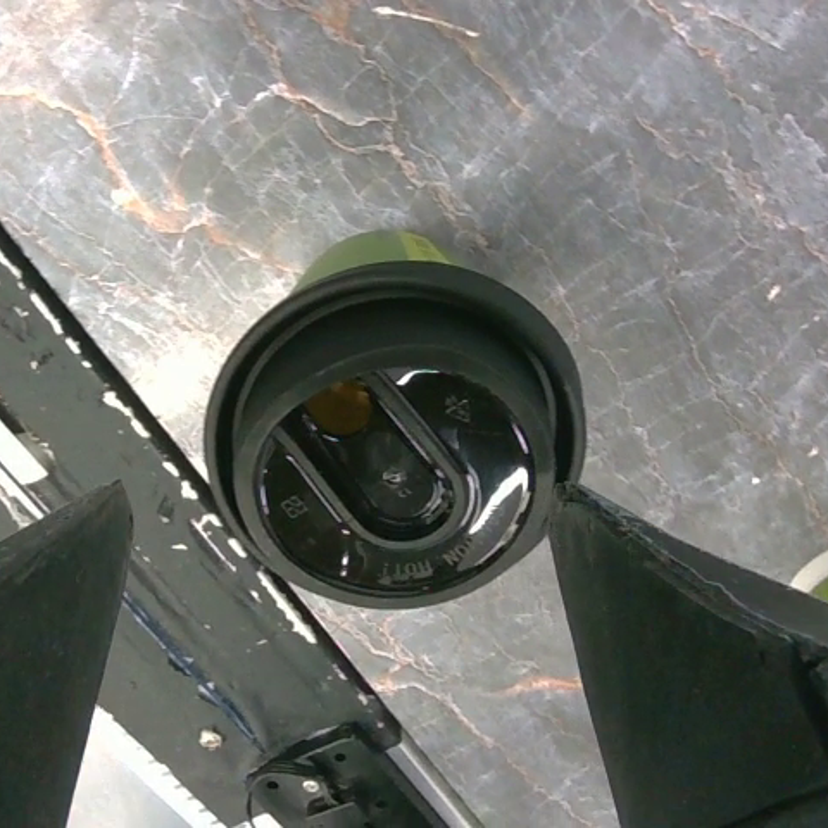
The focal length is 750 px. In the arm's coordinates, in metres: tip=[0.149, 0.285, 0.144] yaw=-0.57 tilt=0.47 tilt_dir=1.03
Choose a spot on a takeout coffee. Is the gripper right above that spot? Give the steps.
Takeout coffee: at (387, 449)
Where the gripper would land: (340, 460)
Error right in the picture ≈ 0.010 m
Error up in the picture ≈ 0.003 m
Picture right, in the arm's axes = (cos(yaw), sin(yaw)) = (cos(-0.57), sin(-0.57)) = (0.842, -0.540)
Picture up, in the arm's axes = (-sin(yaw), cos(yaw)) = (0.540, 0.842)
Move = error right * picture right + error up * picture up = 0.010 * (0.842, -0.540) + 0.003 * (0.540, 0.842) = (0.010, -0.003) m
New position = tip + move = (0.149, 0.285) + (0.010, -0.003) = (0.159, 0.282) m
Length of the move = sqrt(0.010^2 + (-0.003)^2) = 0.010 m
Lined up (within 0.02 m)? 0.010 < 0.02, so yes
